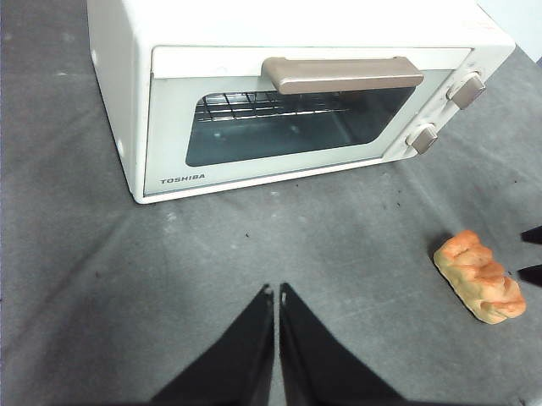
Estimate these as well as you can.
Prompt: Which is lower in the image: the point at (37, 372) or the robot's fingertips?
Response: The point at (37, 372).

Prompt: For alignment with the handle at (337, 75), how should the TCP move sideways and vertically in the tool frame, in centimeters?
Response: 4.3 cm right and 6.1 cm up.

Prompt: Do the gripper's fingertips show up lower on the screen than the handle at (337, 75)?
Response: Yes.

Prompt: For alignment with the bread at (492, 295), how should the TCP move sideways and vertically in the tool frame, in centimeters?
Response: 22.5 cm right and 16.1 cm down.

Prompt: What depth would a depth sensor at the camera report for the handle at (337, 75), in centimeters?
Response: About 27.3 cm.

